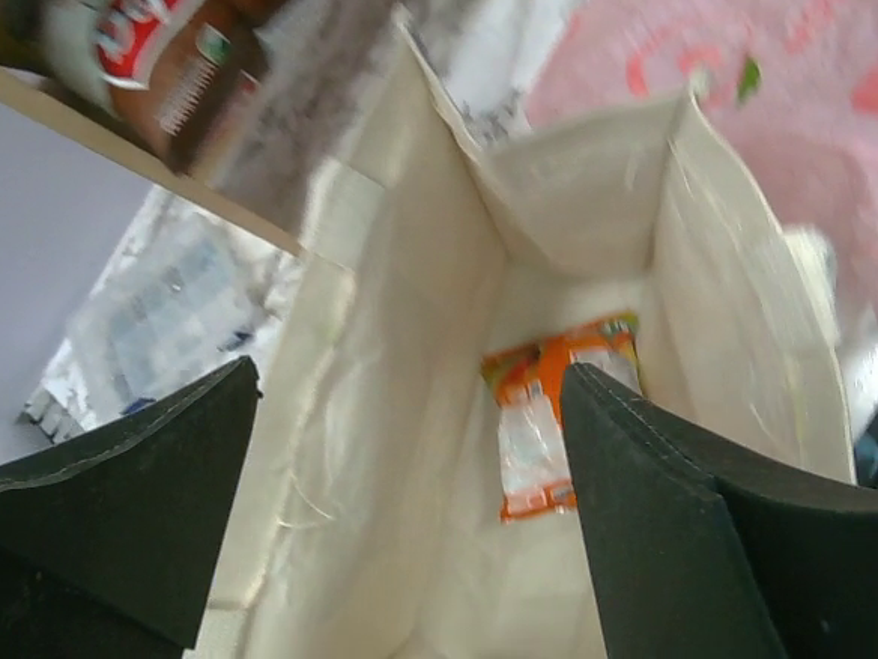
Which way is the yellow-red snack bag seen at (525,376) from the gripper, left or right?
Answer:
right
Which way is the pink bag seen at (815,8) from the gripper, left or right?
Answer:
right
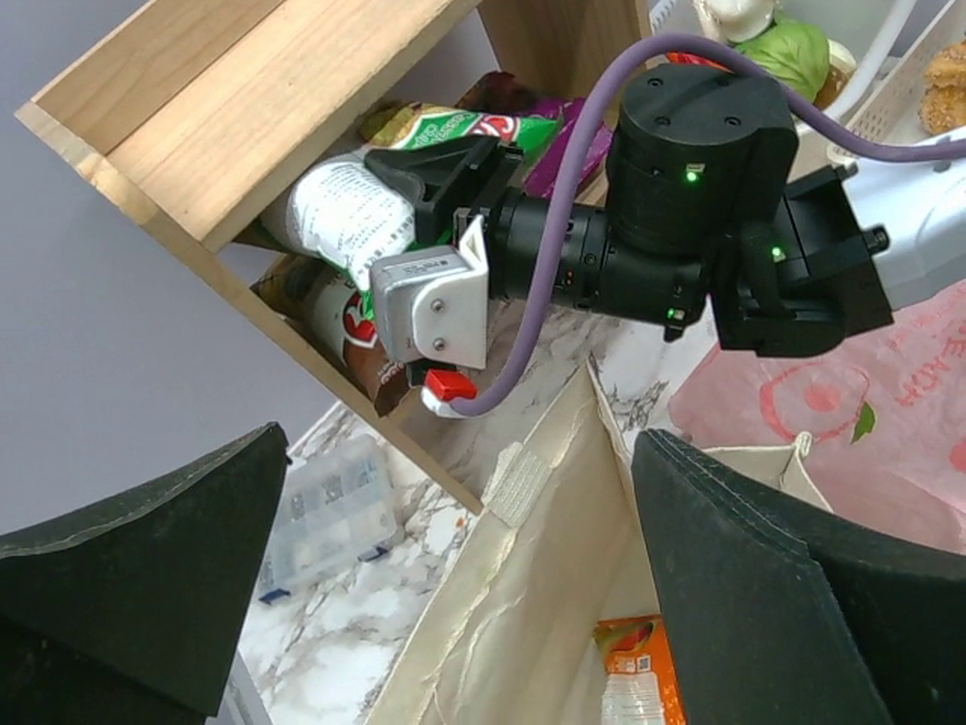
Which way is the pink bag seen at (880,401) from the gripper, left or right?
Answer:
right
